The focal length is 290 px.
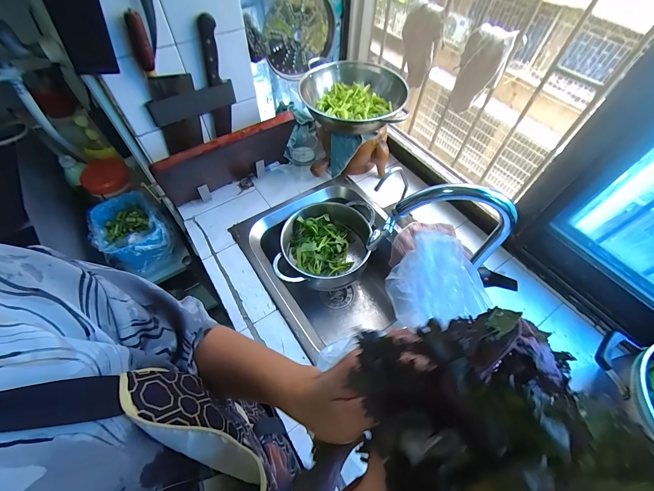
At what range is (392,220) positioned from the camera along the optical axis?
48.3cm

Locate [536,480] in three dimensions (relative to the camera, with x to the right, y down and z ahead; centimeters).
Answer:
(8.7, 9.7, 11.8)

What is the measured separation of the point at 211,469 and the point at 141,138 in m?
0.68

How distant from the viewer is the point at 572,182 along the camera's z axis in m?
0.57

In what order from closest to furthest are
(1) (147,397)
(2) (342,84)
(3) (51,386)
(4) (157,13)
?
(3) (51,386)
(1) (147,397)
(4) (157,13)
(2) (342,84)

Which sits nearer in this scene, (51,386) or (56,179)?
(51,386)

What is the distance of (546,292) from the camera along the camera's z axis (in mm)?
705

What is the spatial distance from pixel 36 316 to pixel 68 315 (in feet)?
0.06

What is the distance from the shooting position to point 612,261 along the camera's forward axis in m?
0.61

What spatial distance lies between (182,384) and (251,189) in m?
0.67

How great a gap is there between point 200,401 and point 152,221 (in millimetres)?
690

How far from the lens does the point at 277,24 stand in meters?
0.74

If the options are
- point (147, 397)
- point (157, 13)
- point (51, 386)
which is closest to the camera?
point (51, 386)

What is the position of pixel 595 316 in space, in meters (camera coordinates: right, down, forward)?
(0.609, 0.160, 0.647)

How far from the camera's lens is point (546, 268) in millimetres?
694

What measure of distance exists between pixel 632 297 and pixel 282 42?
101.8cm

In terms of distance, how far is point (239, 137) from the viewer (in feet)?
2.08

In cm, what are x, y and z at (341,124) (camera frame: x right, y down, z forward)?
(3.7, -30.1, 70.6)

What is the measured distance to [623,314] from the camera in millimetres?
603

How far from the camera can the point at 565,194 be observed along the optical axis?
58.8cm

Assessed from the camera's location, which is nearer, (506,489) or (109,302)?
(506,489)

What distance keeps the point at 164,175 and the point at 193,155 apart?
0.255ft

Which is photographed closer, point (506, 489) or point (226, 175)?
point (506, 489)
